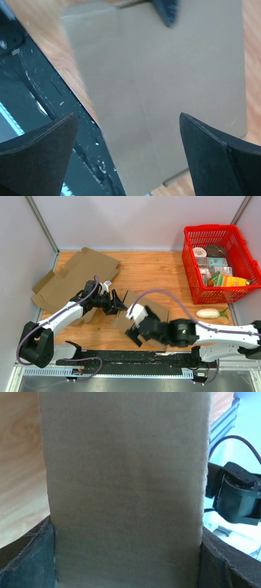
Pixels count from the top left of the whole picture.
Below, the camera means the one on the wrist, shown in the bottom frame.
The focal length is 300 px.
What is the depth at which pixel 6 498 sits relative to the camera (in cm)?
24.0

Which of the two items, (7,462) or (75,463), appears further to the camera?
(7,462)

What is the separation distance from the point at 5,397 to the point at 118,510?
0.15 m

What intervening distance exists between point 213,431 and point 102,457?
590 mm

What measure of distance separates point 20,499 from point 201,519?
7.40 inches

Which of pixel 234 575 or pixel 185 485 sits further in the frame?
pixel 185 485

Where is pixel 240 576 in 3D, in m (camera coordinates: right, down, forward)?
(0.028, 0.022, 0.078)

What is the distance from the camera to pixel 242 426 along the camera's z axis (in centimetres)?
78.7

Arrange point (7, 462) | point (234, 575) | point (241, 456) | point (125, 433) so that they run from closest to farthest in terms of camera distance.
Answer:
point (234, 575) < point (125, 433) < point (7, 462) < point (241, 456)

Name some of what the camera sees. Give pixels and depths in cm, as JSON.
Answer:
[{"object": "paper box", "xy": [127, 489], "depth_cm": 10.8}]

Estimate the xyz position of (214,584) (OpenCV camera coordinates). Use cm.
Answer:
(2.7, 3.0, 9.6)

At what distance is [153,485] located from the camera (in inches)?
4.14

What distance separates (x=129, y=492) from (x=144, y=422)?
0.03 metres

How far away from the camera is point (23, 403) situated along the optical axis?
0.724 ft

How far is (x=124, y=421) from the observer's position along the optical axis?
10.0 centimetres

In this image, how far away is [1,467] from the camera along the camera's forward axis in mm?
225

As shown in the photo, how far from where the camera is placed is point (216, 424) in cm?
65.2

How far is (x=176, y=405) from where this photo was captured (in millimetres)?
95
